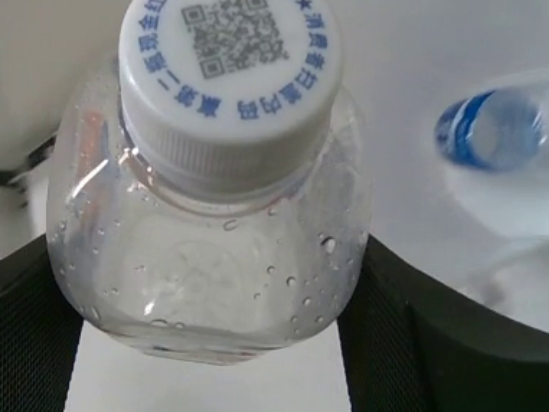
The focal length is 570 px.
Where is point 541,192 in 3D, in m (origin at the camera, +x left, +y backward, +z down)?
(-0.232, -0.508, -0.013)

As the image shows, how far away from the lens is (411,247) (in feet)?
1.93

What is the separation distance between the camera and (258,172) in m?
0.08

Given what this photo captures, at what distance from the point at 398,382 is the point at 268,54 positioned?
0.05m

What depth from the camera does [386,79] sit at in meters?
0.47

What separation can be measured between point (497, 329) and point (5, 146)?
1060 mm

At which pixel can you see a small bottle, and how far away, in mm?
(505, 126), 448 mm

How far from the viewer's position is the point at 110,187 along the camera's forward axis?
3.65 inches

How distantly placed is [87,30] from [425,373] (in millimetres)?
773

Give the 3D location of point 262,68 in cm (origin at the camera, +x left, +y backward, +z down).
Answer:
(0.2, -7.6, -1.9)

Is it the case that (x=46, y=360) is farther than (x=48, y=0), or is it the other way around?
(x=48, y=0)

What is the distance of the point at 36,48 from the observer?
2.465ft

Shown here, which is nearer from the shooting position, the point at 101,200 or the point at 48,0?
the point at 101,200

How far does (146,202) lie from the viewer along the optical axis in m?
0.09

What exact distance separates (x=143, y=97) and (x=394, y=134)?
518mm

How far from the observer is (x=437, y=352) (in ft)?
0.24

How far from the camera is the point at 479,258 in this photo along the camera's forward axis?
549mm

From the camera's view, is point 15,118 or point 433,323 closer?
point 433,323
